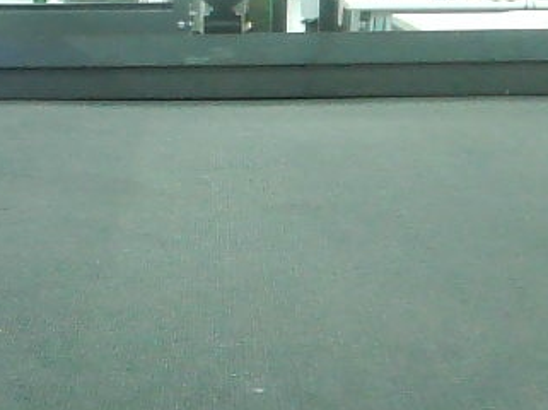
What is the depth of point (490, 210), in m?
0.656
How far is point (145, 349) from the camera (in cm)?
44.5
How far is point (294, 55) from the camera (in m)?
1.037
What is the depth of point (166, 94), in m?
1.074
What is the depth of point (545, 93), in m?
1.039
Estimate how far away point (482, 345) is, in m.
0.433
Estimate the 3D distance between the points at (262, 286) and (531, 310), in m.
0.155
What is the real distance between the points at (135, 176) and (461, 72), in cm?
49.9
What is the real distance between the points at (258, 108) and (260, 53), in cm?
6.6
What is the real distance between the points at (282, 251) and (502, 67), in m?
0.610
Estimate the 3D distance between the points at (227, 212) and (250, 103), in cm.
44.0
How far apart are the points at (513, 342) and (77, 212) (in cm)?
36.2
